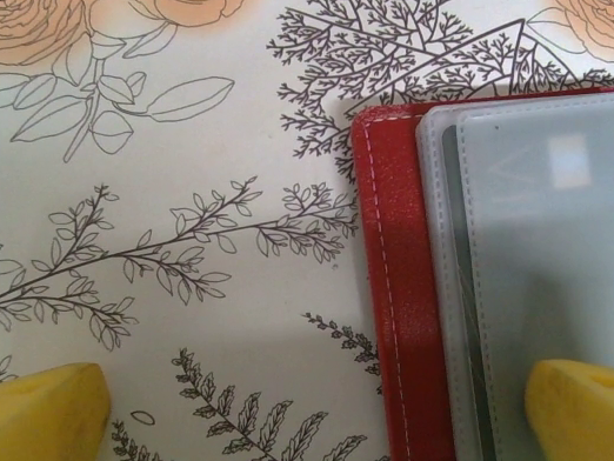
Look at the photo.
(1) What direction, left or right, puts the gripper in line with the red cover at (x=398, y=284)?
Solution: right
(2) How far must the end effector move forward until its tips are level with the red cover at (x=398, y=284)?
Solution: 11 mm
